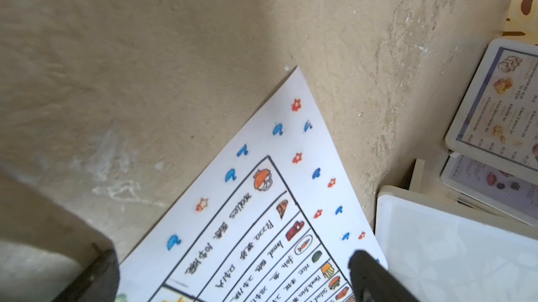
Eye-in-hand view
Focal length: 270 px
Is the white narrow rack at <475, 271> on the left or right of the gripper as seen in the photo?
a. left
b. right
b
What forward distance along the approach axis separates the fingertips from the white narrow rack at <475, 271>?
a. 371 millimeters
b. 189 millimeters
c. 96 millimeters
c
